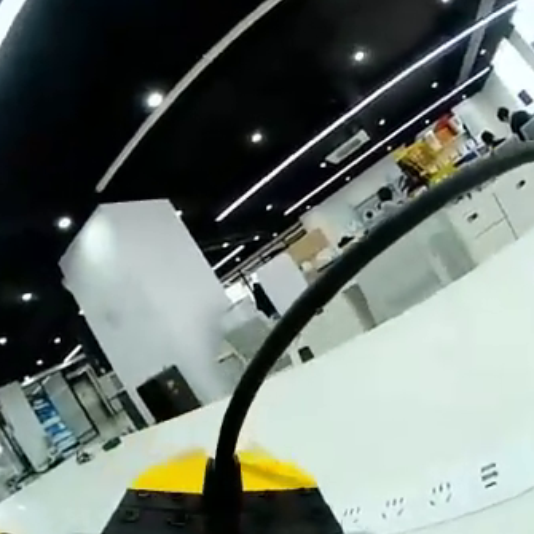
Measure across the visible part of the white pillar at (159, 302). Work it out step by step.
Physical span ≈ 140.9 cm
Edges: (96, 339), (212, 272)
Apparent span = √((212 - 96)² + (339 - 272)²) = 134 px
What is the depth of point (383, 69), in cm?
359.6
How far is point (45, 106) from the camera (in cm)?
207.6
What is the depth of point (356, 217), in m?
5.169
